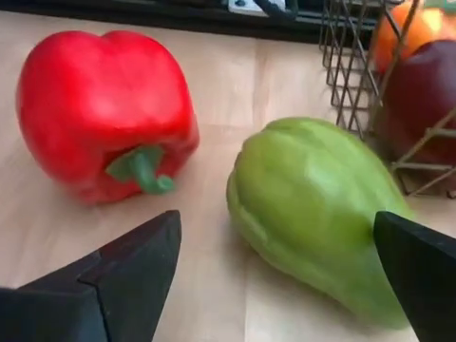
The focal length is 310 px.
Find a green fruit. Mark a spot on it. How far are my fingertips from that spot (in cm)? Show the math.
Where the fingertips would meet: at (280, 224), depth: about 10.9 cm
Green fruit: at (315, 209), depth: about 11.4 cm
Ahead = object depth - fingertip depth = 11.4 - 10.9 = 0.5 cm
Right of the fingertips: about 1.4 cm
Down from the fingertips: about -0.5 cm
Distance = sqrt(ahead^2 + right^2 + down^2) = sqrt(0.5^2 + 1.4^2 + (-0.5)^2) = 1.6 cm
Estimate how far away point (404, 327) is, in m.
0.126
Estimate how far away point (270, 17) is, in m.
0.268
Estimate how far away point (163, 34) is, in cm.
27.3
